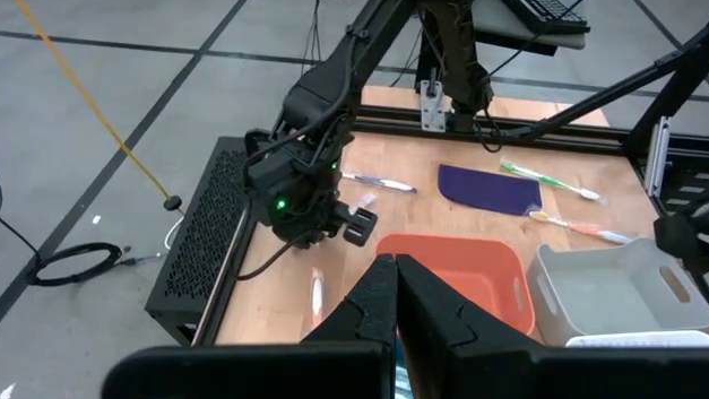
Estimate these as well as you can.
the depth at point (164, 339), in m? 1.31 meters.
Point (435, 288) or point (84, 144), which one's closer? Point (435, 288).
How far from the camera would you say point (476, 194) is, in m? 0.68 meters.
